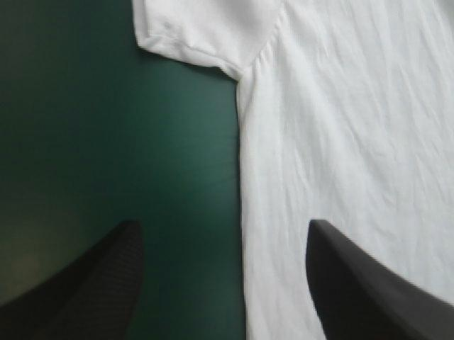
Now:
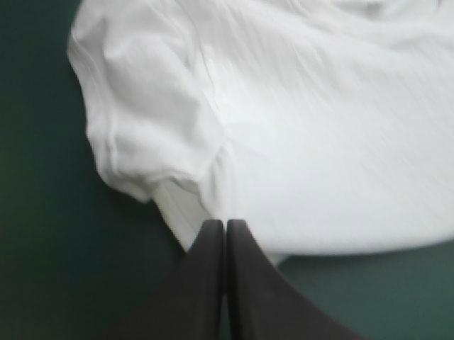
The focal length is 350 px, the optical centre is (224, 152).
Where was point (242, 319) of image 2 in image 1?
on the gripper
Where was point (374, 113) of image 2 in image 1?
out of view
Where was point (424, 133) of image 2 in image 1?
out of view
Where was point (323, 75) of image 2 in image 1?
out of view
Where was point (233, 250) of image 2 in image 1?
on the gripper
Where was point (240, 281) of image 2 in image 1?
on the gripper
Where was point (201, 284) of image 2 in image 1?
on the gripper
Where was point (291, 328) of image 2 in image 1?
on the gripper
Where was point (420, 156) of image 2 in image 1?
out of view
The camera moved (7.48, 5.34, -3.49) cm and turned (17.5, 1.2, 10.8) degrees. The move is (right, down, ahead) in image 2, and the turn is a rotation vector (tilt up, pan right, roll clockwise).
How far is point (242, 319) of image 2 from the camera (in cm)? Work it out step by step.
Same point in image 1: it moves with the camera, so can't triangulate
Estimated depth: about 6.5 cm
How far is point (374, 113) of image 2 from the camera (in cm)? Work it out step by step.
Same point in image 1: out of view, so can't triangulate
Estimated depth: about 25.9 cm
